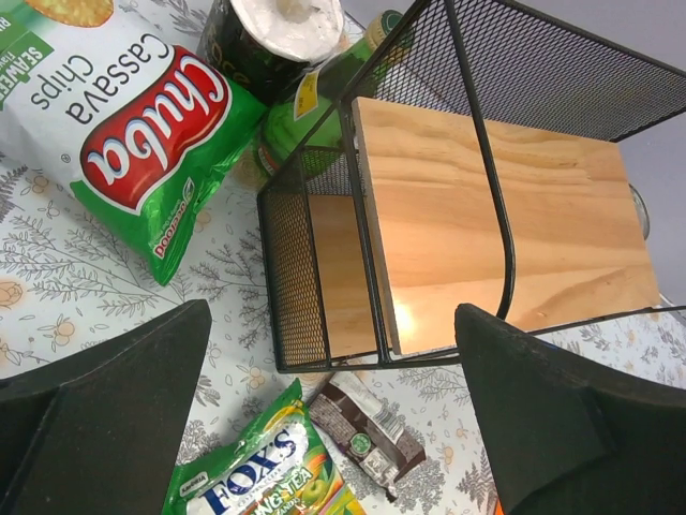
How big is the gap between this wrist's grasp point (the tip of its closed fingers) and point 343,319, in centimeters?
23.5

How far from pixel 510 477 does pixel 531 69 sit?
21.8cm

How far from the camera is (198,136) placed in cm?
29.6

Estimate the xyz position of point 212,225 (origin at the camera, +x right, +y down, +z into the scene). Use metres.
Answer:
(-0.104, -0.030, 0.359)

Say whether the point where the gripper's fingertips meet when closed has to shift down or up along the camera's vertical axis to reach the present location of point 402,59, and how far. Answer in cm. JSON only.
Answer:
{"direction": "up", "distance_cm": 12.4}

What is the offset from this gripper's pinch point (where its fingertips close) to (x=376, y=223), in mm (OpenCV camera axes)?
(25, -39, 84)

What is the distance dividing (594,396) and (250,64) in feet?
1.05

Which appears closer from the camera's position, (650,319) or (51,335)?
(51,335)

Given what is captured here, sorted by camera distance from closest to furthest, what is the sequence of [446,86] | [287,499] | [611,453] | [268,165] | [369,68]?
[611,453] < [369,68] < [446,86] < [287,499] < [268,165]

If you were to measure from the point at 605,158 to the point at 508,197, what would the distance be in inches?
5.89

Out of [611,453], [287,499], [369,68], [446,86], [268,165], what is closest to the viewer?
[611,453]

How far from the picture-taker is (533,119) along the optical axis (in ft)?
0.99

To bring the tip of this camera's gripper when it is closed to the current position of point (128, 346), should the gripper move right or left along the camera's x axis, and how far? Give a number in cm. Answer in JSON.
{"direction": "left", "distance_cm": 4.8}

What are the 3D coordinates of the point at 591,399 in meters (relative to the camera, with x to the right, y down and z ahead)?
(0.044, 0.023, 0.071)

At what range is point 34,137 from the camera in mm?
252

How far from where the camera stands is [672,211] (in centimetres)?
56.3

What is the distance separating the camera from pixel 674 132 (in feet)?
1.54

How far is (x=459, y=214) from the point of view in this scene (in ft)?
0.86

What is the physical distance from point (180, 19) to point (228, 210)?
7.19 inches

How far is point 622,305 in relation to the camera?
12.95 inches

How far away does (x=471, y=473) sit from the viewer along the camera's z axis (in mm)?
432

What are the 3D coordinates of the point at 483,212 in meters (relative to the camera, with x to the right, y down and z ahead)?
(0.097, -0.031, 0.273)

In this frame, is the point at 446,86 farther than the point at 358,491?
No

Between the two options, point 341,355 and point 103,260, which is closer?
point 103,260

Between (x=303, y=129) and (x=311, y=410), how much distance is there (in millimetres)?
231

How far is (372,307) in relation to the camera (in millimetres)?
234

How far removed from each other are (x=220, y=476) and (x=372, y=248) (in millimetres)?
202
